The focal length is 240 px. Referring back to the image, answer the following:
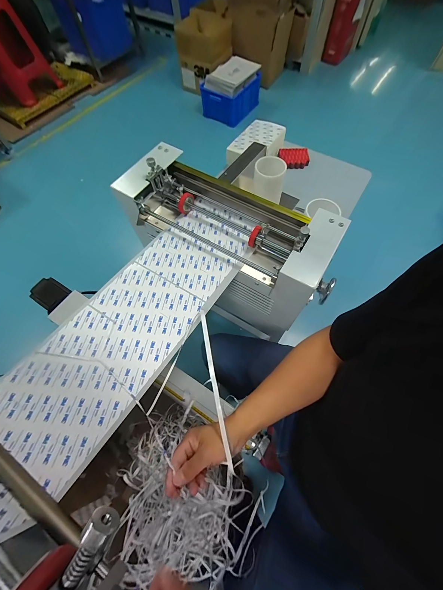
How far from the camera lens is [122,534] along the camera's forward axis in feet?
1.583

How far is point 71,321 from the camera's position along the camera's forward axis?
46.0 cm

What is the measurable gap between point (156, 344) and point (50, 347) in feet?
0.607

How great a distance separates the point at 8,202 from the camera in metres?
1.736

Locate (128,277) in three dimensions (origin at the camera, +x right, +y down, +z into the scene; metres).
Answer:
(-0.192, -0.036, 0.511)

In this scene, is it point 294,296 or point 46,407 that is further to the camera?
point 294,296

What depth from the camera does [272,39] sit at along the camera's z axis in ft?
6.282

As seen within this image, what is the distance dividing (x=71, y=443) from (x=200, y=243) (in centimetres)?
42.5

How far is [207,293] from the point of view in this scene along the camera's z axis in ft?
1.615

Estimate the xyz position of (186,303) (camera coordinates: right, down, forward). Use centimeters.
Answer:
(-6.8, 1.6, 47.9)

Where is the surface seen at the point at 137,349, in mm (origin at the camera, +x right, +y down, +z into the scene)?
(-146, 96, 430)

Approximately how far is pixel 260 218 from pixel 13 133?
7.797ft

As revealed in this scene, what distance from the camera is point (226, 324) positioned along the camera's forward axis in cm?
116.8

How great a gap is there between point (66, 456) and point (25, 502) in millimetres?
55

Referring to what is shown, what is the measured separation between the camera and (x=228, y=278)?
0.507 metres

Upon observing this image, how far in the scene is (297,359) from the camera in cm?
39.6

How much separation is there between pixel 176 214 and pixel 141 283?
0.233 m

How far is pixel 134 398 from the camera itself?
0.386 m

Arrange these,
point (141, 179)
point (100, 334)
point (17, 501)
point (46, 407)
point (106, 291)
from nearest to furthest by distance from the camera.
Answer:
1. point (17, 501)
2. point (46, 407)
3. point (100, 334)
4. point (106, 291)
5. point (141, 179)

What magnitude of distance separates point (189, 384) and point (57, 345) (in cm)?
33.8

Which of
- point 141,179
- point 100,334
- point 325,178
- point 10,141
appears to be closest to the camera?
point 100,334

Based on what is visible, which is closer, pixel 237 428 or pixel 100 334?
pixel 237 428

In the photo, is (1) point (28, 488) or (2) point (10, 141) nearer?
(1) point (28, 488)
